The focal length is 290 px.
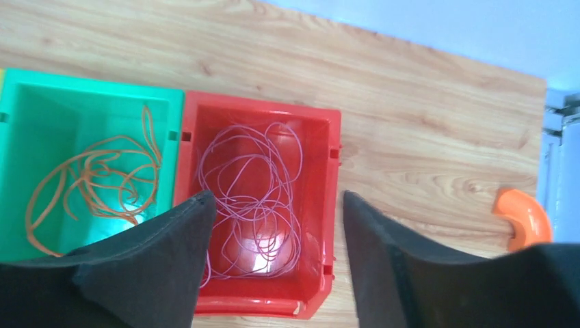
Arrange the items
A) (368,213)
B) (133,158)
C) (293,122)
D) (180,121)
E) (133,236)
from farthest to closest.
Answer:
(133,158), (293,122), (180,121), (368,213), (133,236)

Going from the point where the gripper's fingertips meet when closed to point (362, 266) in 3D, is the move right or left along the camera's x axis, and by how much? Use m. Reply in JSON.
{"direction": "right", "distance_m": 0.032}

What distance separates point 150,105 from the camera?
0.22 metres

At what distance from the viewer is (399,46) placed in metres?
0.33

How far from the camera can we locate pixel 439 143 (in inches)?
12.96

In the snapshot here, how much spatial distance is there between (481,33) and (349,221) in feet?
0.96

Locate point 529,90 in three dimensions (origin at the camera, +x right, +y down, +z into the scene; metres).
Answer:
(0.294, -0.087, 0.352)

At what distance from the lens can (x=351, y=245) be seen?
119 millimetres

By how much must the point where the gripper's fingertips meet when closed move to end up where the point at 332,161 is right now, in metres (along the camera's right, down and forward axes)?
(0.041, -0.019, 0.079)

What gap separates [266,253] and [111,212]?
14.7cm

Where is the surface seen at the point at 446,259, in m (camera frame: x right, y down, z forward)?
(0.034, 0.020, 0.061)

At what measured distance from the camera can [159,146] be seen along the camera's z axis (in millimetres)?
271

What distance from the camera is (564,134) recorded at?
0.38m

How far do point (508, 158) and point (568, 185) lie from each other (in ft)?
0.39

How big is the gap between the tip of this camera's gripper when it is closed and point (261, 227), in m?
0.15

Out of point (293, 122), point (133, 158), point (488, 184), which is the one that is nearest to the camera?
point (293, 122)

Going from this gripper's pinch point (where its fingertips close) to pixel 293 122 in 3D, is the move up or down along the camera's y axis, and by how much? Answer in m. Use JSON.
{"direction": "up", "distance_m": 0.050}

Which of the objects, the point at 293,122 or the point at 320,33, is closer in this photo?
the point at 293,122

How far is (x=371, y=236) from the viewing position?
0.09m

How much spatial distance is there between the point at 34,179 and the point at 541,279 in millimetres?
291

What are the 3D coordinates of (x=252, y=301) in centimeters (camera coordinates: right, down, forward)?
(-2.8, 11.6, 24.3)

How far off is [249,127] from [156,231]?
181 mm

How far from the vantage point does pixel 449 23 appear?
29.5cm

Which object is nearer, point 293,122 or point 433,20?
point 293,122

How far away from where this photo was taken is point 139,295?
7.4cm

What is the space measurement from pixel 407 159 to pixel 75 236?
0.34 m
